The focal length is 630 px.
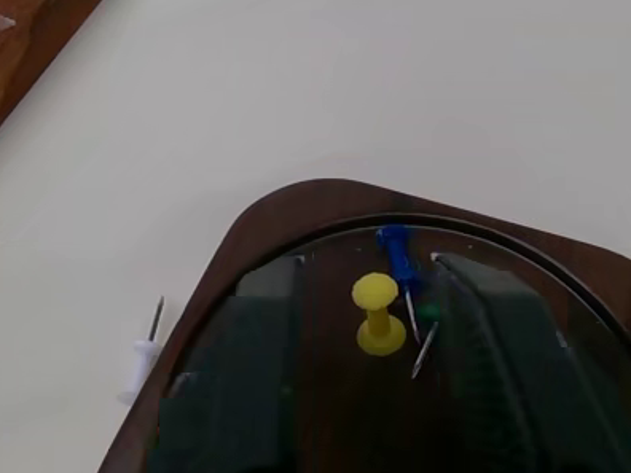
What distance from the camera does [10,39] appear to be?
16.3 cm

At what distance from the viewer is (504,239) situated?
130mm

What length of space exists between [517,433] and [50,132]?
14.3cm

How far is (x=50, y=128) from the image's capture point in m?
0.17

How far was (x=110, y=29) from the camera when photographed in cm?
18.5

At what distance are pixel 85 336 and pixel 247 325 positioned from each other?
0.07 meters

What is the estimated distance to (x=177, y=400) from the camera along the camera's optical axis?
67 mm

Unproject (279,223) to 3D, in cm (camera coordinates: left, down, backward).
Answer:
(0.8, -0.3, -13.4)

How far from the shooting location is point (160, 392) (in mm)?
115

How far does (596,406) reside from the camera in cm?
6.6

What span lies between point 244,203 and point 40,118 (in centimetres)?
6.4

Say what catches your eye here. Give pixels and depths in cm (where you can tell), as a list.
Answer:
- blue pushpin [395, 257]: 12.5 cm
- white pin [145, 352]: 13.0 cm
- yellow pin [376, 311]: 11.4 cm
- green pushpin [429, 314]

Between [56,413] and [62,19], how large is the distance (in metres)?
0.11

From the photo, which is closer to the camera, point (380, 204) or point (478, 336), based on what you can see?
point (478, 336)

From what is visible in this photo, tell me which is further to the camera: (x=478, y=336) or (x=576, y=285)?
(x=576, y=285)

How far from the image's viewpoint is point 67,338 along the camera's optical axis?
133mm

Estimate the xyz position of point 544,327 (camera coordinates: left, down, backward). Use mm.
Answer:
(-27, 11, -75)

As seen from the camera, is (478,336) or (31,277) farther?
(31,277)
